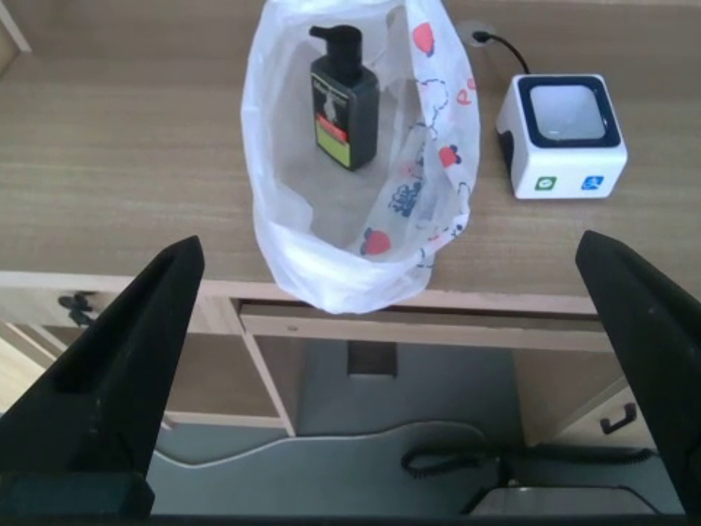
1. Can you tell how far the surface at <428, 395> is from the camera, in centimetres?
about 109.8 cm
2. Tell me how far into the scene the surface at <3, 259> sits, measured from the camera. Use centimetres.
about 43.8 cm
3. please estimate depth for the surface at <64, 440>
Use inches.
about 2.8 in
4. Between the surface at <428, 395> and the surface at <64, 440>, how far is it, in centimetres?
about 108.6 cm
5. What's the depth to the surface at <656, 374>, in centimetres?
about 9.6 cm
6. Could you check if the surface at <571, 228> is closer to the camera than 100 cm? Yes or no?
yes
